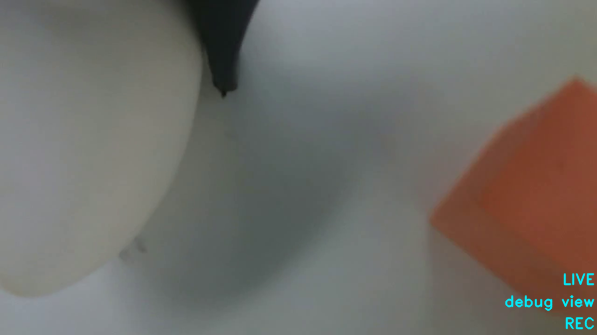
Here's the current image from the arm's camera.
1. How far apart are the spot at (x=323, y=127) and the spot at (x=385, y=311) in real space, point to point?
52 mm.
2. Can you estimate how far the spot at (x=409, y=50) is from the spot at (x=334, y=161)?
42 mm.
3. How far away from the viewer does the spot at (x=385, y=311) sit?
108 mm.
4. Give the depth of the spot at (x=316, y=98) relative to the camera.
125 mm.
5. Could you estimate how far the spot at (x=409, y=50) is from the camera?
128 mm.
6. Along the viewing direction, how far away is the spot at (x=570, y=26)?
128 mm.
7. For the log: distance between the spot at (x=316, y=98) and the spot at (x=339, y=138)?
14 mm.
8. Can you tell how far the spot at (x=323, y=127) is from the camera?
122 mm.
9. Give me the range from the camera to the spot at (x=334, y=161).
119 mm.
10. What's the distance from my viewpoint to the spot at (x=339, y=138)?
121 mm.
